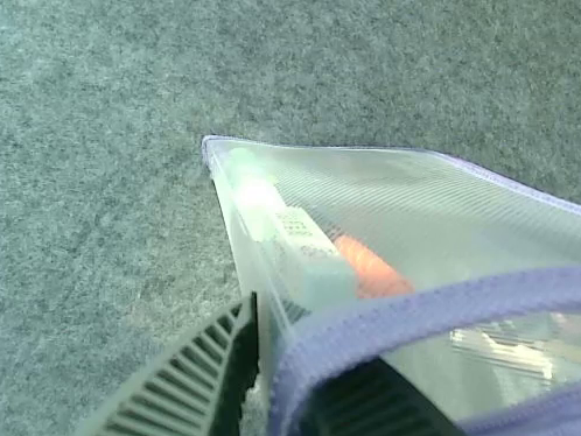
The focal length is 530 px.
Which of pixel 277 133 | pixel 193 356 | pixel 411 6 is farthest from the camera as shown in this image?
pixel 411 6

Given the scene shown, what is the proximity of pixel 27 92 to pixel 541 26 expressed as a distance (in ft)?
1.06

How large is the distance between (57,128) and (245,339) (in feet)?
0.63

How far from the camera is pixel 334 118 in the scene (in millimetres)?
308

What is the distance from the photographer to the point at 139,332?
0.865 feet

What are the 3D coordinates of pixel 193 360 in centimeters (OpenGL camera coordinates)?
(-2.0, -2.9, -10.8)

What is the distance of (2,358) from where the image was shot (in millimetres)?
247

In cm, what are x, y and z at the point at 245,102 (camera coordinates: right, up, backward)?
(-2.5, 6.5, -29.5)

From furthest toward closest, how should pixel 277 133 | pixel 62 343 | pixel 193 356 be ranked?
pixel 277 133, pixel 62 343, pixel 193 356

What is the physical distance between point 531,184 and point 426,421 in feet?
0.95

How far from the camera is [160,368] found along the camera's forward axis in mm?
104

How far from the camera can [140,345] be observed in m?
0.26

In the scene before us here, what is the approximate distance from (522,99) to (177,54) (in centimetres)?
22.2

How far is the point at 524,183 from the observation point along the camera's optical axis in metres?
0.34

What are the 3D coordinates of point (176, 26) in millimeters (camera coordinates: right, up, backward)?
(-62, 104, -290)

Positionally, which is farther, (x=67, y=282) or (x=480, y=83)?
(x=480, y=83)

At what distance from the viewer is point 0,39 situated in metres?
0.27

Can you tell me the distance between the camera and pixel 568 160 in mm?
350

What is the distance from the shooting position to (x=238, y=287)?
0.28 meters

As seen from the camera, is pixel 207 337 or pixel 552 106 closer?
pixel 207 337

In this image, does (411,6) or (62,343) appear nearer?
(62,343)

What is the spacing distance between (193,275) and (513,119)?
0.749 feet

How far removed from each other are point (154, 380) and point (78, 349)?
0.18 metres
